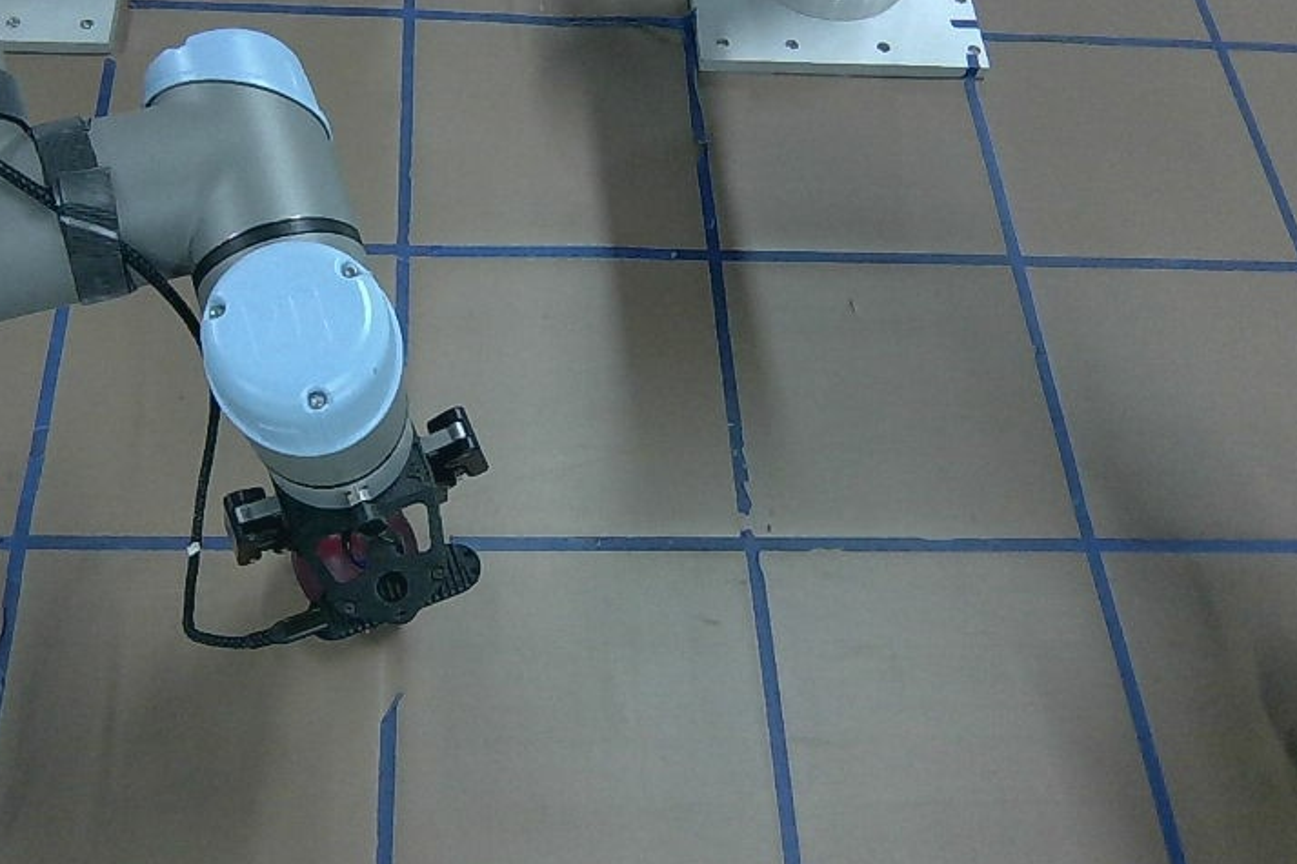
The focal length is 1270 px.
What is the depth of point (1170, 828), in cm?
78.3
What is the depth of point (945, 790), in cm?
79.2
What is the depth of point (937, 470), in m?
0.90
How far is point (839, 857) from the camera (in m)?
0.77
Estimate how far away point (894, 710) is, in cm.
81.1
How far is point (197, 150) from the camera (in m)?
0.53
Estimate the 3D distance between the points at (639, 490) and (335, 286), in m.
0.44
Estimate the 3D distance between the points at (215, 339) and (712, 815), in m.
0.47
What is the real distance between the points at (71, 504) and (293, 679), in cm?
19.9
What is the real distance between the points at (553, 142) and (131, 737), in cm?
55.1
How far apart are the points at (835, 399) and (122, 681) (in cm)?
52.8
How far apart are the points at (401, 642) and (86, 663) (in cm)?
19.9
